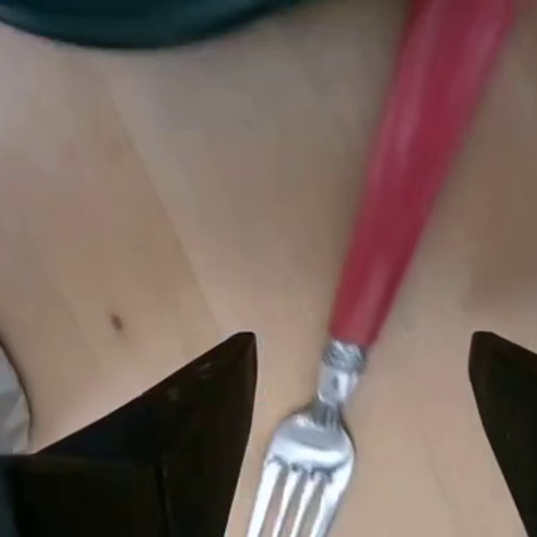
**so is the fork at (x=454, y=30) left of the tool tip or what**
No.

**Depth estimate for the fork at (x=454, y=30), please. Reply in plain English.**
Measured from the camera, the fork at (x=454, y=30) is 9cm away.

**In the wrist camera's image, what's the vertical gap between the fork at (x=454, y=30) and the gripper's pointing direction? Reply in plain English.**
To line the gripper up with the fork at (x=454, y=30) in its own frame, it must move 7cm up.

